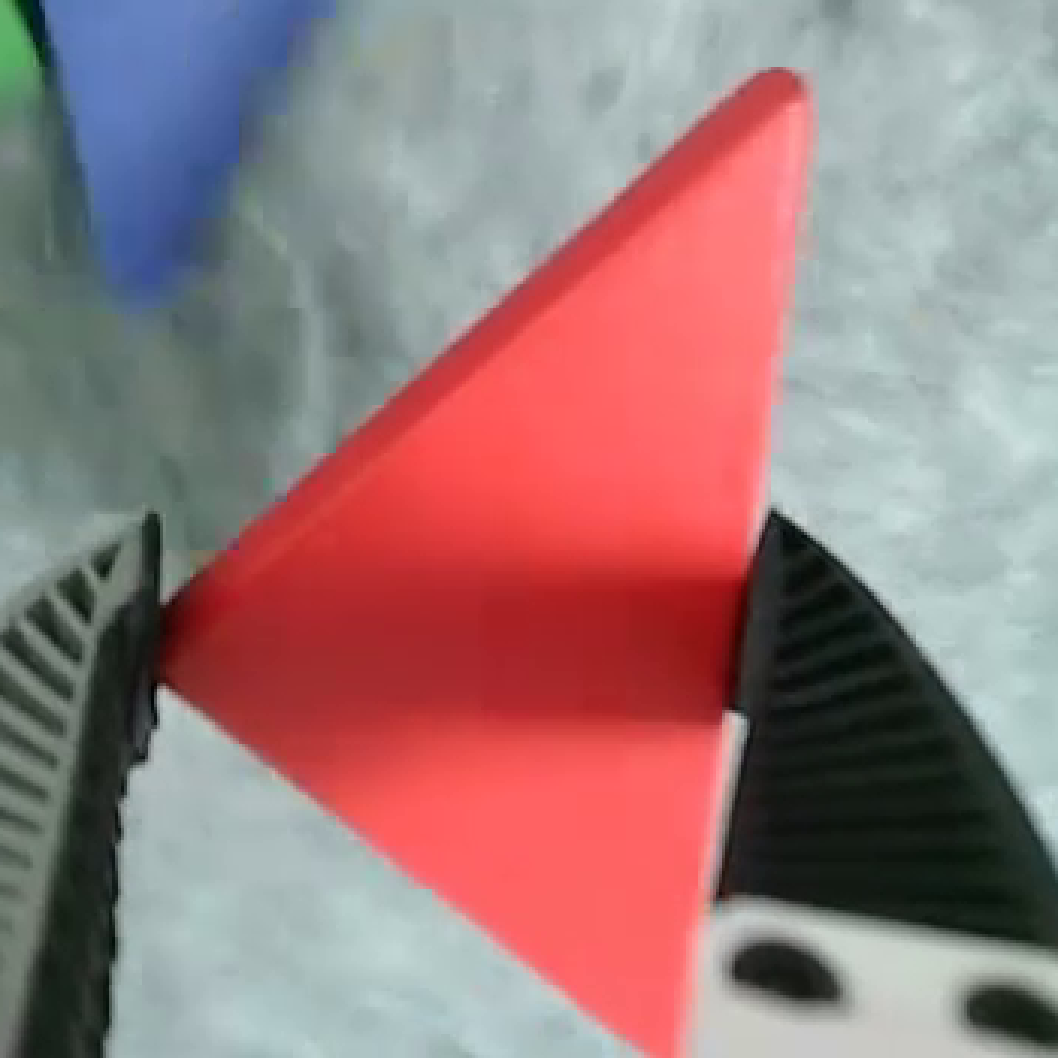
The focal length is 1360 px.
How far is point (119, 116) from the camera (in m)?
0.146
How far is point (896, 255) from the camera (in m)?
0.169
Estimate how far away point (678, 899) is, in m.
0.134
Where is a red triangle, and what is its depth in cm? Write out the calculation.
Position in the image: (467, 636)
Opposite edges: (283, 501), (743, 571)
Span in pixels = sqrt((743 - 283)^2 + (571 - 501)^2) = 465 px
Real span: about 4.0 cm
Distance = focal length * real span / span in pixels = 1360 * 4.0 / 465 = 11.7 cm
